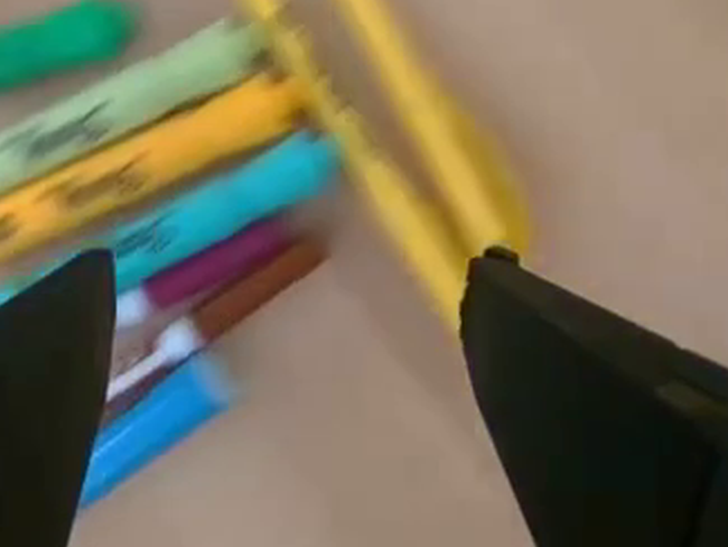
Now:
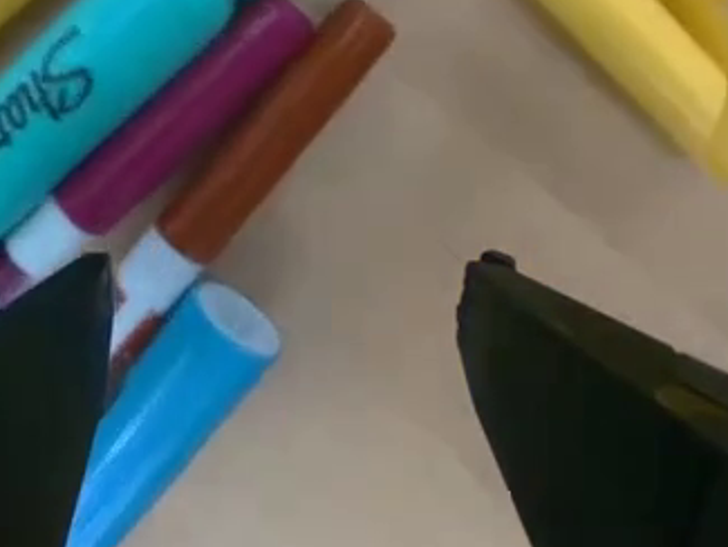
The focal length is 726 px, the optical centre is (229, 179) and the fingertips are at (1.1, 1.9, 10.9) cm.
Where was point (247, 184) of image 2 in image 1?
[237, 308]
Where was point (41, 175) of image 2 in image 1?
[139, 272]
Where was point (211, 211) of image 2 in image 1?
[217, 313]
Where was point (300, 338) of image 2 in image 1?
[250, 401]
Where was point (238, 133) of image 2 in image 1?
[239, 282]
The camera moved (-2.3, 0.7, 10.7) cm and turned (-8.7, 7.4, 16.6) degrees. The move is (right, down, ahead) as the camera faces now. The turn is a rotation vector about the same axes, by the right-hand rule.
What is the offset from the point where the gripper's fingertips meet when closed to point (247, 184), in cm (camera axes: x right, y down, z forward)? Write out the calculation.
Match in image 1: (237, 308)
Lens distortion: small
Without the rotation = (237, 308) rotated by (8.7, -7.4, -16.6) degrees = (165, 204)
Shift in x = 165 - 247 = -82 px
Pixels from centre = 165 - 229 = -64 px
Depth = (focal length * move right - pixels from centre * move ahead) / shift = (726 * (-2.3) - (-64) * 10.7) / (-82) = (-1669.8 - (-684.8)) / (-82) = -985 / (-82) = 12.0 cm
Right of the camera = (x - centre x) * depth / focal length = (247 - 229) * 12.0 / 726 = 0.3 cm
Down from the camera = (y - centre y) * depth / focal length = (184 - 179) * 12.0 / 726 = 0.1 cm
From the fingertips = (right, down, depth) - fingertips = (0.3, 0.1, 12.0) - (1.1, 1.9, 10.9) = (-0.8, -1.8, 1.1) cm
Is that point where the fingertips would close? no
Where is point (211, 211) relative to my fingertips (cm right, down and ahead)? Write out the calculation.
Match in image 1: (217, 313)
Lens distortion: small
Without the rotation = (217, 313) rotated by (8.7, -7.4, -16.6) degrees = (147, 215)
Shift in x = 147 - 211 = -64 px
Pixels from centre = 147 - 229 = -82 px
Depth = (focal length * move right - pixels from centre * move ahead) / shift = (726 * (-2.3) - (-82) * 10.7) / (-64) = (-1669.8 - (-877.4)) / (-64) = -792.4 / (-64) = 12.4 cm
Right of the camera = (x - centre x) * depth / focal length = (211 - 229) * 12.4 / 726 = -0.3 cm
Down from the camera = (y - centre y) * depth / focal length = (211 - 179) * 12.4 / 726 = 0.5 cm
From the fingertips = (right, down, depth) - fingertips = (-0.3, 0.5, 12.4) - (1.1, 1.9, 10.9) = (-1.4, -1.4, 1.5) cm
Is that point where the fingertips would close? no
